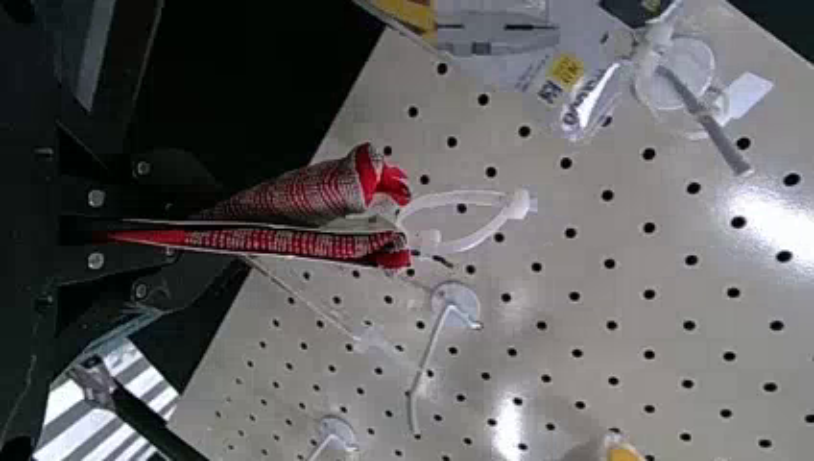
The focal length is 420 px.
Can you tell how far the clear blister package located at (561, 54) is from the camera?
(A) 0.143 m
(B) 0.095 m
(A) 0.143 m
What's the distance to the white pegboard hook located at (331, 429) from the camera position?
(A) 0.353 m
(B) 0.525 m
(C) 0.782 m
(A) 0.353 m
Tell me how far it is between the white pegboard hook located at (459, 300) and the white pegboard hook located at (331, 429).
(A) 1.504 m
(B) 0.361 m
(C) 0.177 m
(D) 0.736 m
(C) 0.177 m
